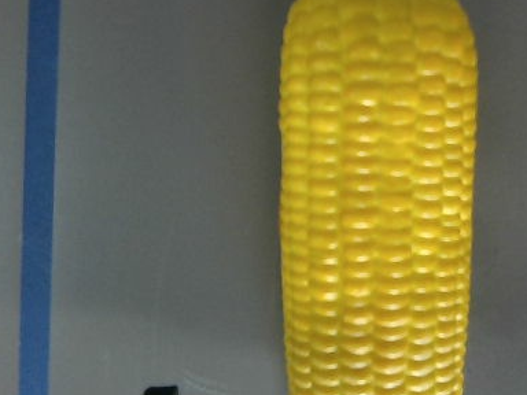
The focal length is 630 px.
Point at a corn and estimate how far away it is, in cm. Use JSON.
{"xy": [378, 103], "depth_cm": 14.1}
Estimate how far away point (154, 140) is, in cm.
19.2
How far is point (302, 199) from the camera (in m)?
0.152
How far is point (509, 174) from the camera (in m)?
0.186
